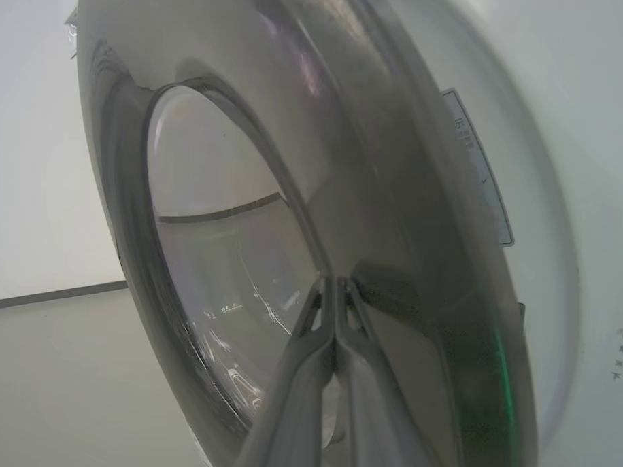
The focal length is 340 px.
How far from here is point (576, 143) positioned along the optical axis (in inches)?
5.24

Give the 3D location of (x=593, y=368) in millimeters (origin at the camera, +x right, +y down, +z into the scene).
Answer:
(137, 66, 150)

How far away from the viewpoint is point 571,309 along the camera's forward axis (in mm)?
155

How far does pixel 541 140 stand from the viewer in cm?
14.5

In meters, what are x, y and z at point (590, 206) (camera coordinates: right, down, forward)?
(0.119, -0.012, 0.137)

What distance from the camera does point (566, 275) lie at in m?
0.153

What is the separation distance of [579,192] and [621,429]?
114 mm

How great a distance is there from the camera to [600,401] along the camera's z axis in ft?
0.484

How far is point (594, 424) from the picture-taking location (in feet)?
0.494

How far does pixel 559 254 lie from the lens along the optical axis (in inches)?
5.95

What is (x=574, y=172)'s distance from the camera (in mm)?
139

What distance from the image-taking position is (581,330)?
0.153 m

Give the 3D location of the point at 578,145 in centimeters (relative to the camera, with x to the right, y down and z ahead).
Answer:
(10.9, -3.6, 13.3)
